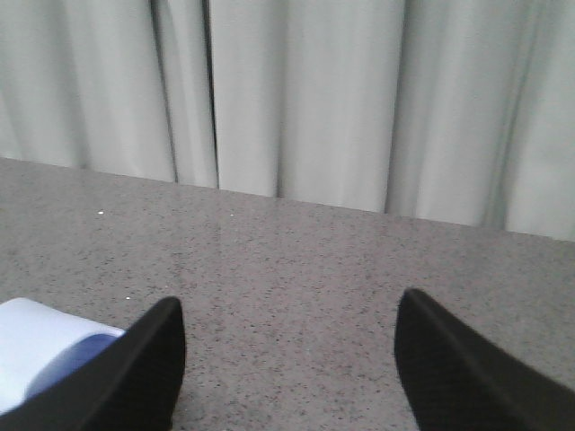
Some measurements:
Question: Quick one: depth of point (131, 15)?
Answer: Looks like 617mm.

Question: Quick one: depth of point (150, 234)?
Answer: Looks like 580mm.

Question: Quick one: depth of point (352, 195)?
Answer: Looks like 655mm.

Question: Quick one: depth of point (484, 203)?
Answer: Looks like 627mm.

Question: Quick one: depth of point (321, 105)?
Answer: Looks like 626mm.

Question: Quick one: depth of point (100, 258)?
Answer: Looks like 530mm.

